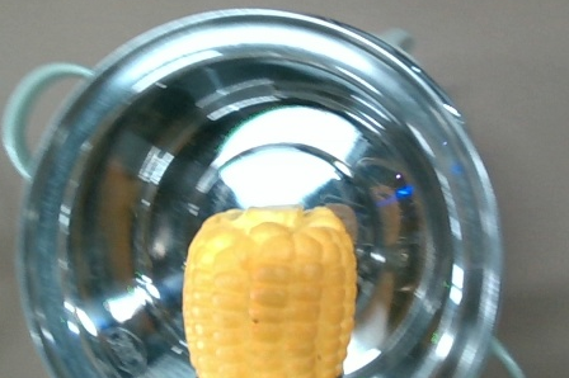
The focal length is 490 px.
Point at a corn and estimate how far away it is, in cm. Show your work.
Position in the image: (269, 282)
Opposite edges: (191, 358), (343, 358)
Size in pixels = 343 - 191 = 152 px
Physical size ≈ 4.1 cm
Depth = focal length * physical size / size in pixels = 490 * 4.1 / 152 = 13.2 cm
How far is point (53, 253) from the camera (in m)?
0.257
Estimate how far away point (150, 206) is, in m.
0.300
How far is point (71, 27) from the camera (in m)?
0.395
